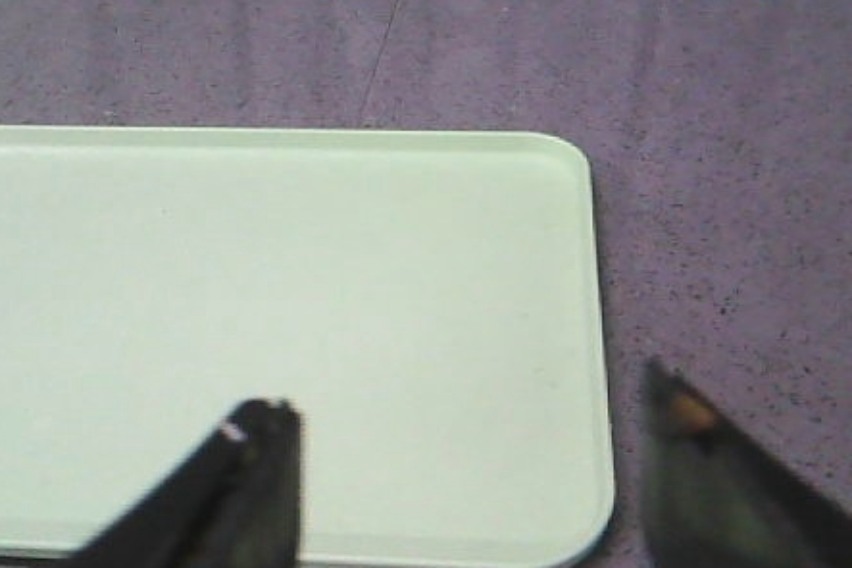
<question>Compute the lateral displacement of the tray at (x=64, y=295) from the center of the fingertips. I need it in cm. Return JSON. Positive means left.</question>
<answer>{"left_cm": 17.8}</answer>
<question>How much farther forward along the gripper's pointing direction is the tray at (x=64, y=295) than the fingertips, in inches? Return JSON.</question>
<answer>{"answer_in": 11.4}</answer>
